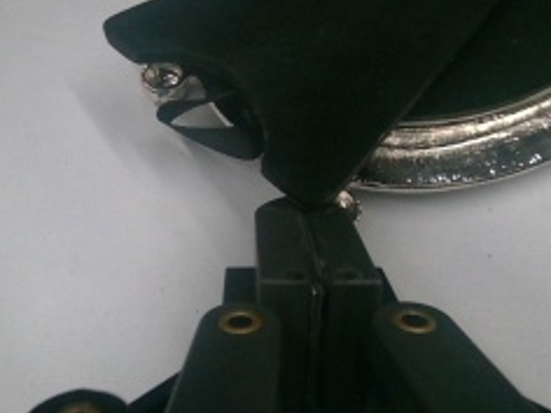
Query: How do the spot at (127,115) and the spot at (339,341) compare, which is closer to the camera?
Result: spot at (339,341)
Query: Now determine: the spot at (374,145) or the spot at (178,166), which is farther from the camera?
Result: spot at (178,166)
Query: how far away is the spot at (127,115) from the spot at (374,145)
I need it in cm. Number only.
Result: 6.9
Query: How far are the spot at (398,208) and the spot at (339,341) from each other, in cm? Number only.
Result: 5.6
